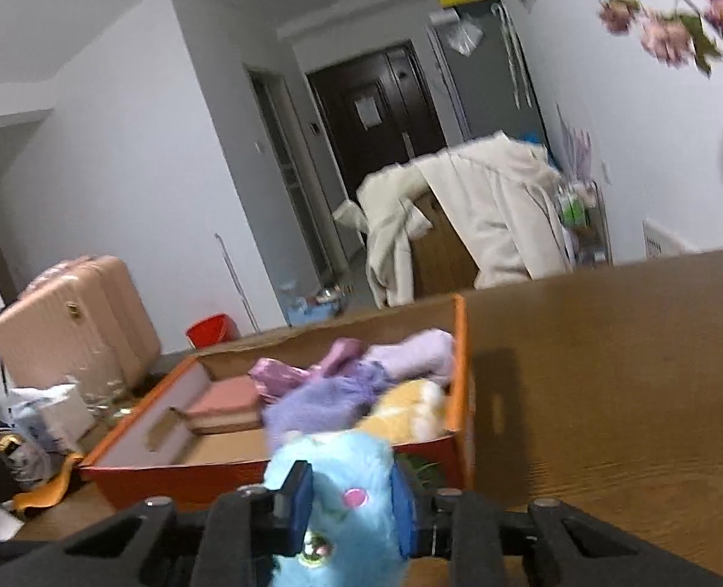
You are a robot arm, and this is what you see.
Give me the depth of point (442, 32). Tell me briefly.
Looks like 260.0 centimeters.

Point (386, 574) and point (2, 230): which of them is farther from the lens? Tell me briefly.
Point (2, 230) is more distant.

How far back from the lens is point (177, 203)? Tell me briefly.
Looks like 288.7 centimeters.

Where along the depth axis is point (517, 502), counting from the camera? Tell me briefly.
I'd say 25.3 centimeters.

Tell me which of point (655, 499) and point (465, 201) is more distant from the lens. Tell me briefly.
Point (465, 201), by depth.

